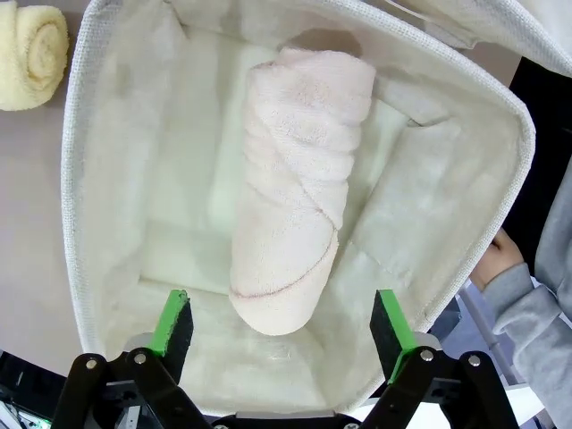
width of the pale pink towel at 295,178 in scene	6 centimetres
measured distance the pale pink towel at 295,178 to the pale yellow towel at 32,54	19 centimetres
